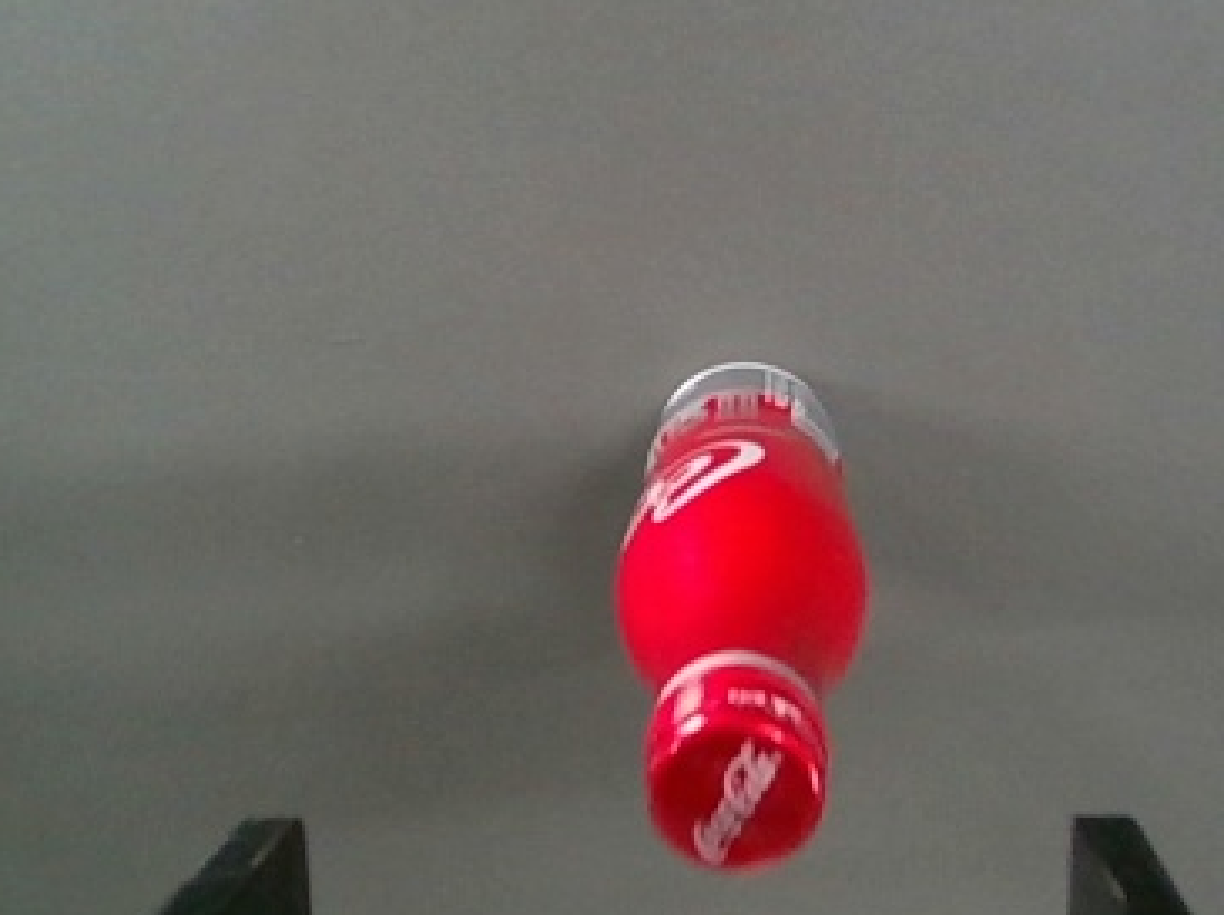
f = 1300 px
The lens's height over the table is 0.345 meters.
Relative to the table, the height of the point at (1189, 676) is 0.000 meters.
